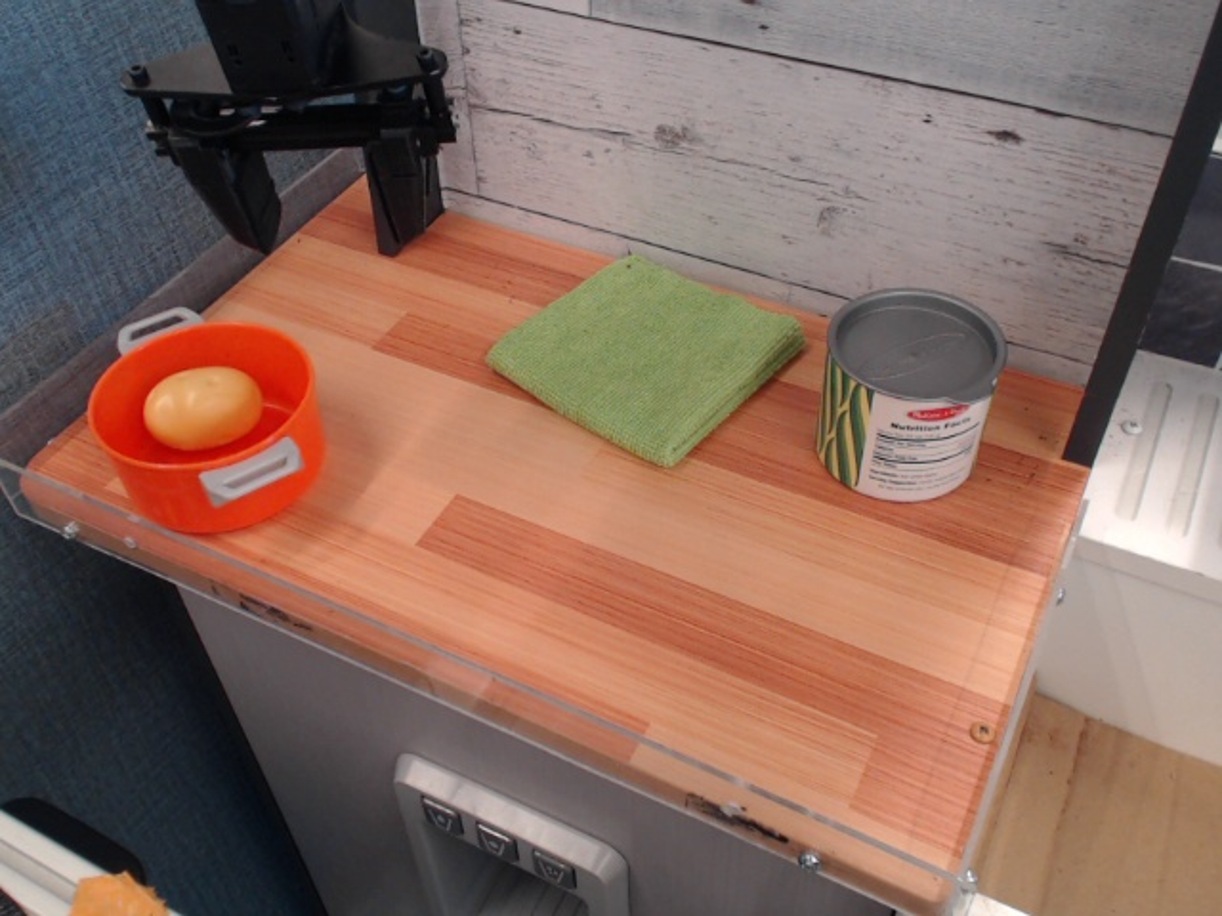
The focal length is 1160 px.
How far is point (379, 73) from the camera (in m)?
0.36
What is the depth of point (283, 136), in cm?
38.3
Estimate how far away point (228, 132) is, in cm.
38.2
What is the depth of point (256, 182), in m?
0.41
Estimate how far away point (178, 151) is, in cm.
37.7
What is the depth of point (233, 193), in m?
0.39
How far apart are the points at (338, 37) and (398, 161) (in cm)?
4.3
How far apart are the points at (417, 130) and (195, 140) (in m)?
0.07
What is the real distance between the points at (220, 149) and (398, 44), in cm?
6.9
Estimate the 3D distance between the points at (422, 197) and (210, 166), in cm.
6.9
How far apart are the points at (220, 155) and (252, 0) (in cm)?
6.2
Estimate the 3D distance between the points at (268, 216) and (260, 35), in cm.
8.7
